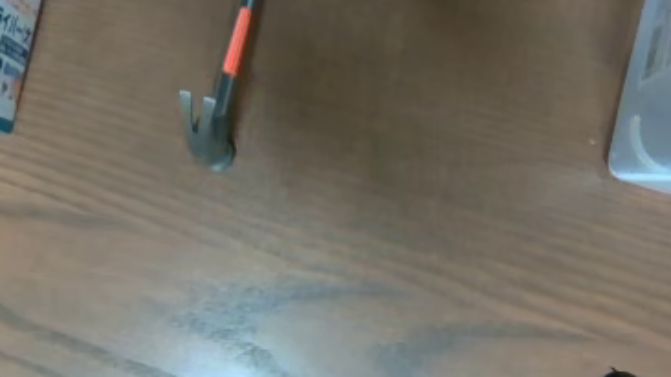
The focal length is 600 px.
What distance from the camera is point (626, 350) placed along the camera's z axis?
0.31m

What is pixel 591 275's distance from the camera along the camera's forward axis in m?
0.31

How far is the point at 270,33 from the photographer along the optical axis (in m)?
0.32

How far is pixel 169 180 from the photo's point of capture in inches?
12.10

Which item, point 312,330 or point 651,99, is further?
point 312,330

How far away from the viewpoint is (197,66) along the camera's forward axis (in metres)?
0.31

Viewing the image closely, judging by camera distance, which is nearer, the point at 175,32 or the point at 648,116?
the point at 648,116

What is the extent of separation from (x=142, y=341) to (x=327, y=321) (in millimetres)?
97

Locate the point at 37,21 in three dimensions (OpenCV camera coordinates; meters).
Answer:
(-0.161, -0.090, 0.310)

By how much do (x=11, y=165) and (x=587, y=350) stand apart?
31.5cm

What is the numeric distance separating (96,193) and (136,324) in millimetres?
72

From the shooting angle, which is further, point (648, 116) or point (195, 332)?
point (195, 332)

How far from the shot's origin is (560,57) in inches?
12.60

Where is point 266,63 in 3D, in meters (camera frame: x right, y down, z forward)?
(-0.037, -0.066, 0.314)

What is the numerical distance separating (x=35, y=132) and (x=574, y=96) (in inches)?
11.20

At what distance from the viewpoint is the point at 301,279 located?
30.7cm

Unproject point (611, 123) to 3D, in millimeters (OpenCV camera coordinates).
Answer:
(142, -34, 319)

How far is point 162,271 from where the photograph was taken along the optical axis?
0.30 meters

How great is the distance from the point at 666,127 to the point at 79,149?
27.7cm

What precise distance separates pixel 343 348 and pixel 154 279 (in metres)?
0.10

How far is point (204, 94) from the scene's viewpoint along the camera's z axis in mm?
311
